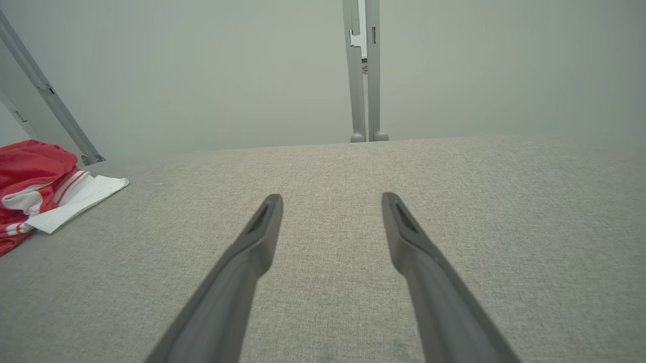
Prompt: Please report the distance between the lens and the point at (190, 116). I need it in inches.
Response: 30.6 inches

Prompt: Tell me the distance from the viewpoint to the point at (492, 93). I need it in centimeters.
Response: 60.7 centimeters

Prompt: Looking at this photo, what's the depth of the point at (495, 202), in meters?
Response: 0.252 meters

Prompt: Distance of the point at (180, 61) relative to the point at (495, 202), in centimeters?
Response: 79.8 centimeters

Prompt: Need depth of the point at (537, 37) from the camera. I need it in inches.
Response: 20.7 inches

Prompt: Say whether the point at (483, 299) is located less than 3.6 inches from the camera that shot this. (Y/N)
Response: N

